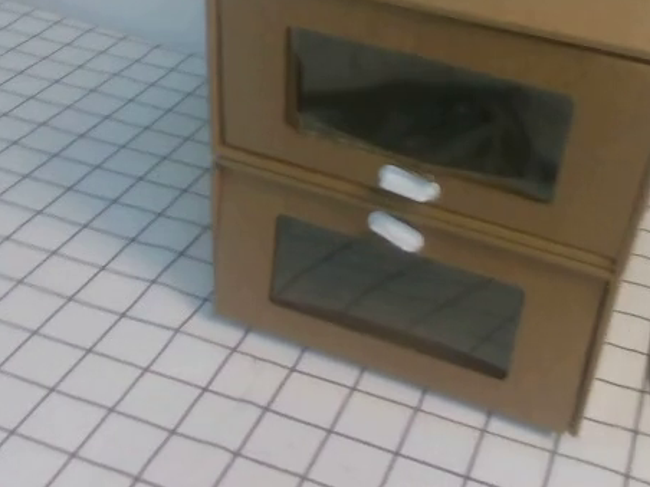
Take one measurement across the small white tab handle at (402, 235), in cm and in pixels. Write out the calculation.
Actual span ≈ 4.0 cm
Endpoints: (368, 215), (422, 247)
Span in pixels = √((422 − 368)² + (247 − 215)²) = 63 px
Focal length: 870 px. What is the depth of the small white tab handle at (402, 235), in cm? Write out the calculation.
Depth = focal length × actual span / span in pixels = 870 × 4.0 / 63 = 55.2 cm
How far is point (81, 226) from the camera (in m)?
0.76
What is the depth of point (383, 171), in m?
0.54
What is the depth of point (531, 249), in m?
0.52
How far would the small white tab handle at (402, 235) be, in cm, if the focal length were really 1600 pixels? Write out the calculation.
Depth = focal length × actual span / span in pixels = 1600 × 4.0 / 63 = 101.6 cm
